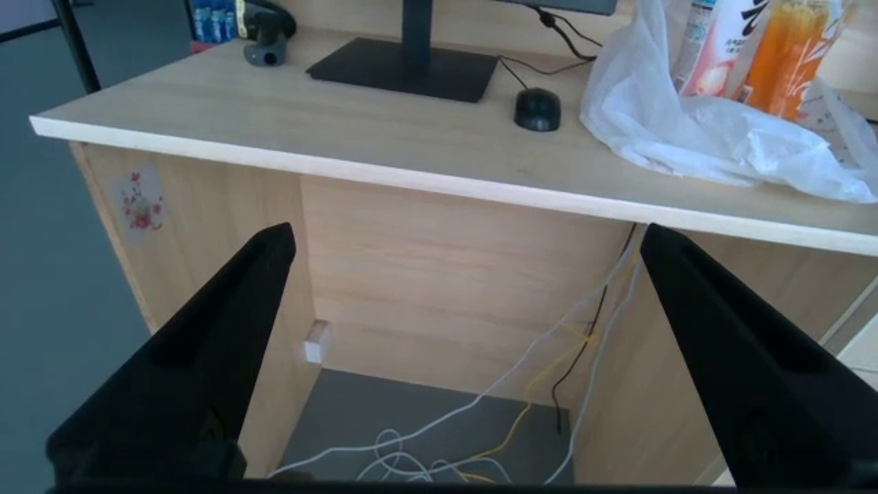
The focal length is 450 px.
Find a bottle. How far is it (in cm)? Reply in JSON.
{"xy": [803, 40], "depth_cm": 47.3}
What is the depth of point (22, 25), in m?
0.770
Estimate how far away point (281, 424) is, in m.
1.139
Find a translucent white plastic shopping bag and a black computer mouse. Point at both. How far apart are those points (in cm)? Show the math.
Translucent white plastic shopping bag: pixel (700, 136), depth ≈ 42.0 cm
Black computer mouse: pixel (538, 102), depth ≈ 51.0 cm
Gap in the image plane ≈ 14.5 cm
Depth gap = 51.0 − 42.0 = 9.0 cm
Distance = √(gap in the image plane² + depth gap²) = √(14.5² + 9.0²) = 17.1 cm
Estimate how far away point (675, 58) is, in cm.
50.0
